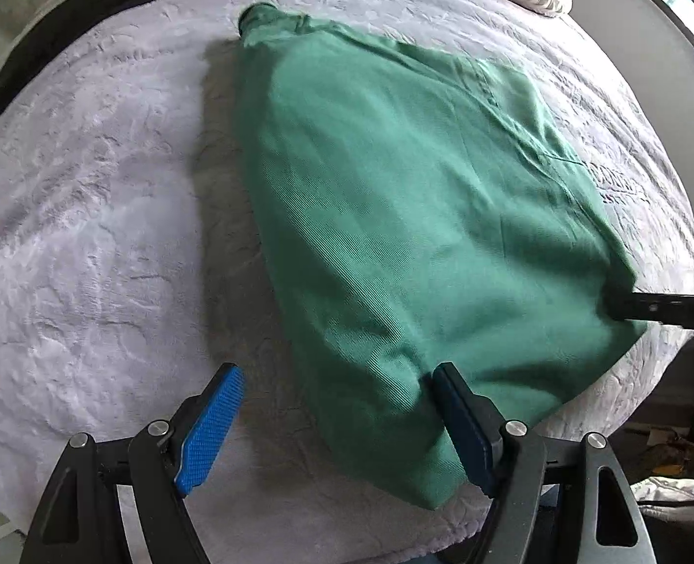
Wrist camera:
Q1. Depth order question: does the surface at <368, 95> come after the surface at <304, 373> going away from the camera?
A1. Yes

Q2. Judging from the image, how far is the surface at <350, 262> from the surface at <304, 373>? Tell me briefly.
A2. It's about 4.9 centimeters.

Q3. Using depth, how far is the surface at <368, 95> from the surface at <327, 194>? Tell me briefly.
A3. Just about 7.4 centimeters.

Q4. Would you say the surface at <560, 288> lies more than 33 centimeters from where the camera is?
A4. No

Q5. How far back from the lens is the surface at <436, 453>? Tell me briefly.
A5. The depth is 9.5 centimeters.

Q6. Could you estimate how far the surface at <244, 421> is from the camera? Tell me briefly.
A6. That's 14.0 centimeters.

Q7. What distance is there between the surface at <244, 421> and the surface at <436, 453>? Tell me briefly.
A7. Around 9.9 centimeters, point to point.

